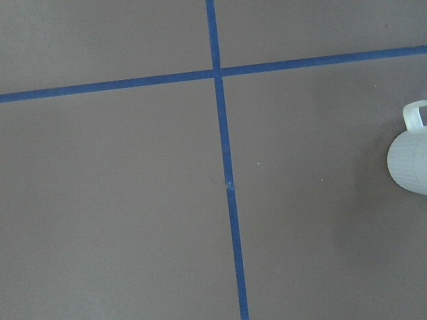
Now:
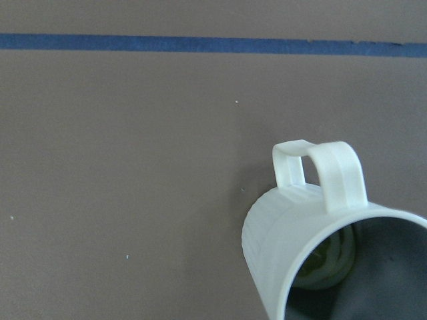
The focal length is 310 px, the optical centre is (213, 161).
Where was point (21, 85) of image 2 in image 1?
[259, 90]
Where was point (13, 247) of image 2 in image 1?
[260, 178]
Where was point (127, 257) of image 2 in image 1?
[322, 179]
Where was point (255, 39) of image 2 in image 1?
[382, 50]
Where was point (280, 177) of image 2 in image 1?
[408, 123]
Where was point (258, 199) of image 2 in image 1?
[395, 139]
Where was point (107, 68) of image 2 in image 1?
[303, 76]
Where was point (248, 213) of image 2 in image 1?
[389, 148]
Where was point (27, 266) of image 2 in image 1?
[267, 189]
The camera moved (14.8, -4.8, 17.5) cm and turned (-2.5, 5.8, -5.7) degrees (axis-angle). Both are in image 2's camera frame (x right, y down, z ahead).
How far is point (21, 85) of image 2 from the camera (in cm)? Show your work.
Same point in image 1: (259, 90)
Lens distortion: small
Corrected for the turn = (259, 90) rotated by (2.5, -5.8, 5.7) degrees = (235, 80)
Disparity in x = 235 - 21 = 214 px
Pixels from centre = 235 - 213 = 22 px
Depth = (focal length * move right - pixels from centre * move ahead) / disparity = (310 * 14.8 - 22 * 17.5) / 214 = (4588 - 385) / 214 = 4203 / 214 = 19.6 cm
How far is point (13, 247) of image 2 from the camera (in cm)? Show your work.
Same point in image 1: (260, 178)
Lens distortion: small
Corrected for the turn = (260, 178) rotated by (2.5, -5.8, 5.7) degrees = (227, 167)
Disparity in x = 227 - 13 = 214 px
Pixels from centre = 227 - 213 = 14 px
Depth = (focal length * move right - pixels from centre * move ahead) / disparity = (310 * 14.8 - 14 * 17.5) / 214 = (4588 - 245) / 214 = 4343 / 214 = 20.3 cm
